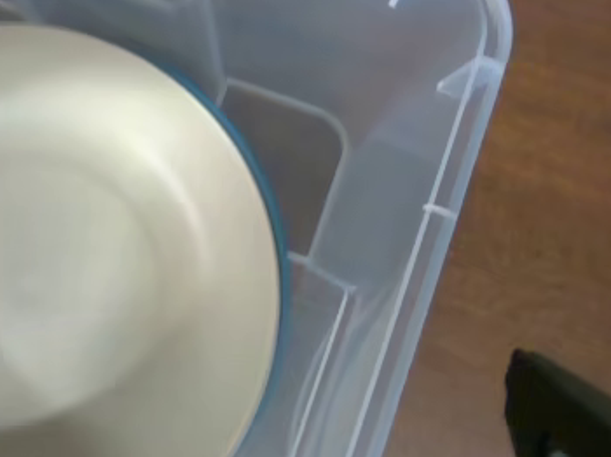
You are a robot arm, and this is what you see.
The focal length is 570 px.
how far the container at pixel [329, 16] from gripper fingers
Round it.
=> 6 in
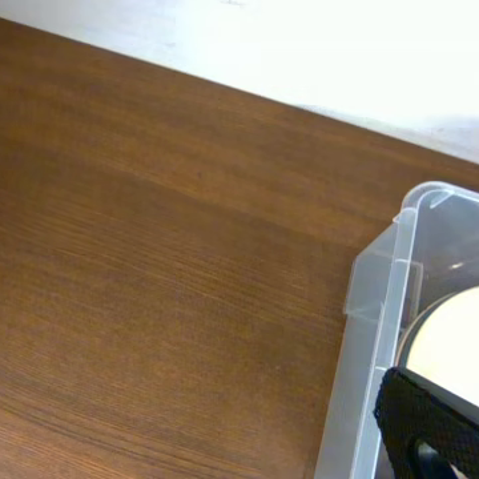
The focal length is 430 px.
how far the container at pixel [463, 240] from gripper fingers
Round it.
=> 15 in
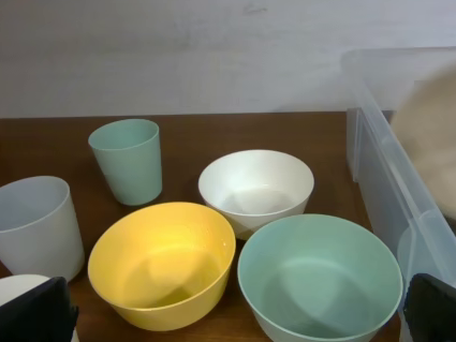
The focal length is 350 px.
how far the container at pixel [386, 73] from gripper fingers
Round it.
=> 16 in
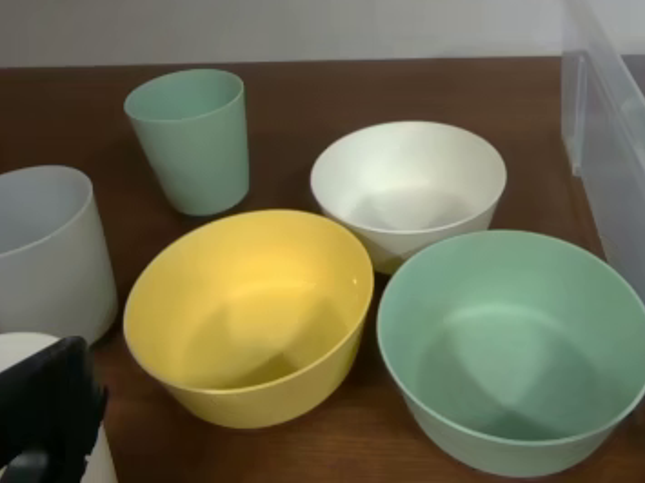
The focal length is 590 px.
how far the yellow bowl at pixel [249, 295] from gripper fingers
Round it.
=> 9 in
